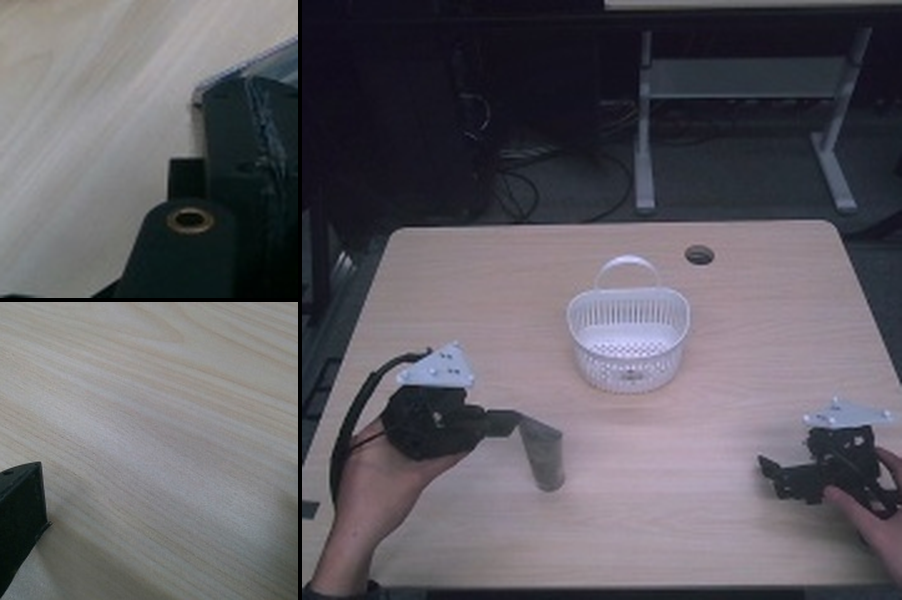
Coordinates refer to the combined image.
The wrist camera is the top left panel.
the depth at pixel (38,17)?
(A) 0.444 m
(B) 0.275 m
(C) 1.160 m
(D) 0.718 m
B
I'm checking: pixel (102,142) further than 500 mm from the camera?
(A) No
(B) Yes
A
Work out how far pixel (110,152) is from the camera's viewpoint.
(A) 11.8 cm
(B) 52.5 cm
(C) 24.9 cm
C
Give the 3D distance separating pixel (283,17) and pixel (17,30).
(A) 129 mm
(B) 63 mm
A
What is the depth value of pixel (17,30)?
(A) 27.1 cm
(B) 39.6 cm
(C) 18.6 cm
A
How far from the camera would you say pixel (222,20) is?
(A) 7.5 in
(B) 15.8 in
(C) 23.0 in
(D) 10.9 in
D
